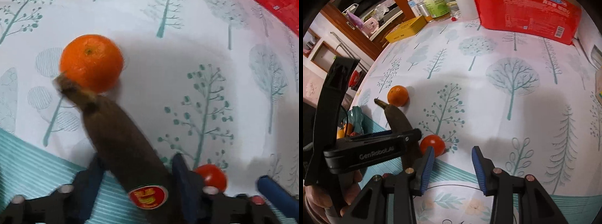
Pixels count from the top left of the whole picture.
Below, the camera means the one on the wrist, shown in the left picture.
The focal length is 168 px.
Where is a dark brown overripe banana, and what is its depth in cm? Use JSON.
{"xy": [120, 145], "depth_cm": 9.1}
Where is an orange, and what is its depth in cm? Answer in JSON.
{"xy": [91, 61], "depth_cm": 9.9}
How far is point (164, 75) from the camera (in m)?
0.142
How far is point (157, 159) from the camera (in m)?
0.102
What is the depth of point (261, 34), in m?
0.178
